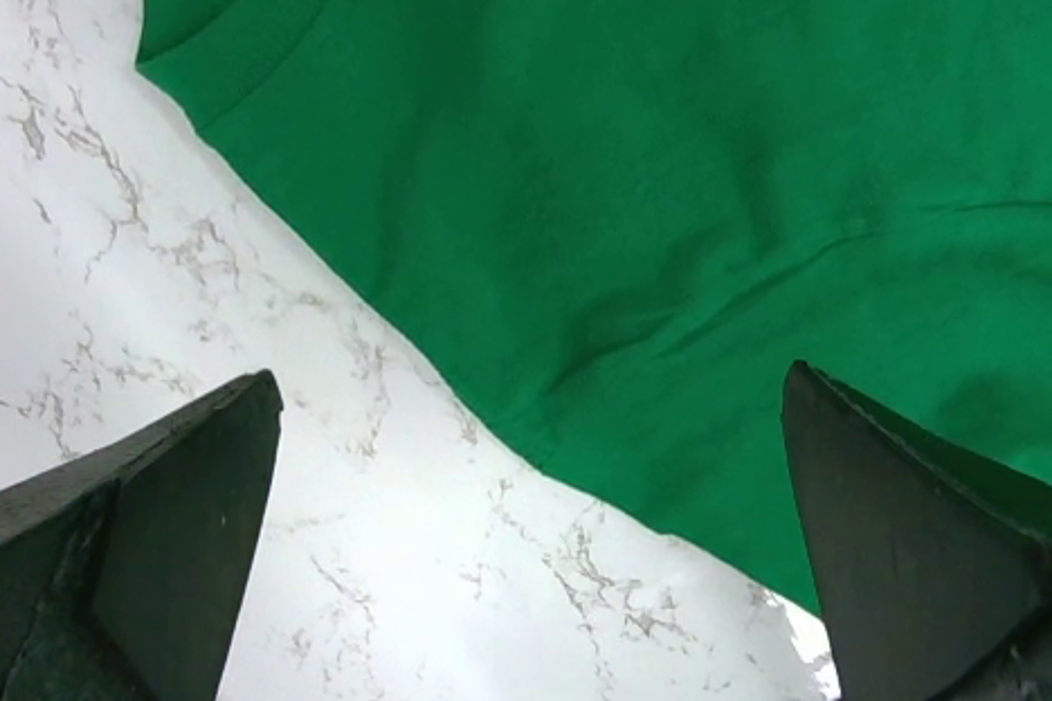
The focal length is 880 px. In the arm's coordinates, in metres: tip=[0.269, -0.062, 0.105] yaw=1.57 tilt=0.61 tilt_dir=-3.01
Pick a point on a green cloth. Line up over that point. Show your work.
Green cloth: at (670, 68)
Going straight down, the gripper lands at: (561, 259)
Error right in the picture ≈ 0.027 m
Error up in the picture ≈ 0.050 m
Picture right, in the arm's axes = (cos(yaw), sin(yaw)) = (cos(1.57), sin(1.57)) = (0.001, 1.000)
Picture up, in the arm's axes = (-sin(yaw), cos(yaw)) = (-1.000, 0.001)
Move = error right × picture right + error up × picture up = 0.027 × (0.001, 1.000) + 0.050 × (-1.000, 0.001) = (-0.050, 0.027) m
Goal = tip + move = (0.269, -0.062) + (-0.050, 0.027) = (0.219, -0.035) m
Length of the move = √((-0.050)² + 0.027²) = 0.057 m
Lined up before moving (within 0.02 m)? 0.057 ≥ 0.02, so no
